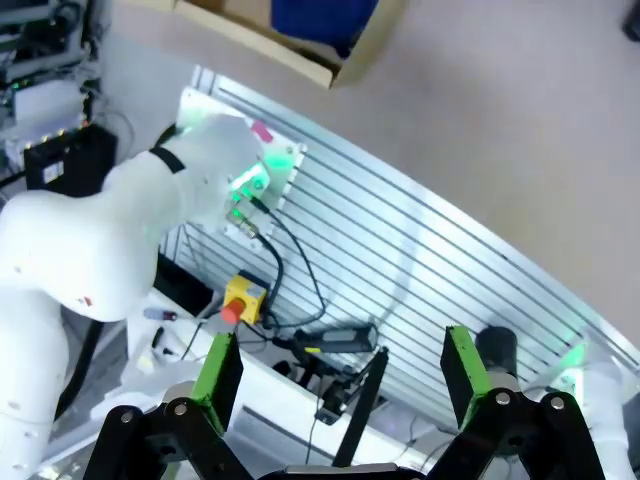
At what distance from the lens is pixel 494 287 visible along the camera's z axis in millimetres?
540

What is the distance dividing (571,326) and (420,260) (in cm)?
30.4

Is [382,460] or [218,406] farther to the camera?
[382,460]

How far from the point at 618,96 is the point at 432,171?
0.217 meters

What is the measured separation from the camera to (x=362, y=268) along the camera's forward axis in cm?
61.6

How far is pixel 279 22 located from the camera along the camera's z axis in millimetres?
322

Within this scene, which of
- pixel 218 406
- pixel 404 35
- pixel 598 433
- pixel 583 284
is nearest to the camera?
pixel 218 406

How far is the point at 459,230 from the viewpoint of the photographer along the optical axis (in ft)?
1.699

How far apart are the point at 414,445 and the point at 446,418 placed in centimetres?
9.6

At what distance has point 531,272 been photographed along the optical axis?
19.73 inches

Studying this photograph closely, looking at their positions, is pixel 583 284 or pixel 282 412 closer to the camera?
pixel 583 284

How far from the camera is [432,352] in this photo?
65.0 cm

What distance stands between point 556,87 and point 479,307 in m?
0.396

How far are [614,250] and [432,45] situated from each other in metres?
0.295

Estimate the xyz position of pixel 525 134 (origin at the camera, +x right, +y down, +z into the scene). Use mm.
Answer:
(197, -108, 300)

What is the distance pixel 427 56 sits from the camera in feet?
0.978

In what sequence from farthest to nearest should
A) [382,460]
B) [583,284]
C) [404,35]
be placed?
[382,460] > [583,284] > [404,35]

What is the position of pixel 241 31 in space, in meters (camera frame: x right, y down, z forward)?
(-0.083, -0.228, 0.333)

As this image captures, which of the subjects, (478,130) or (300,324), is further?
(300,324)

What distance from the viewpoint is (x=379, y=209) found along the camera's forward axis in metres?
0.549

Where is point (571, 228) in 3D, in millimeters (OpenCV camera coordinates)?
(269, -19, 324)

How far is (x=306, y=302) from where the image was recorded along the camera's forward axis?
69.8 cm

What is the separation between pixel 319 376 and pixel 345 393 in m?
0.085
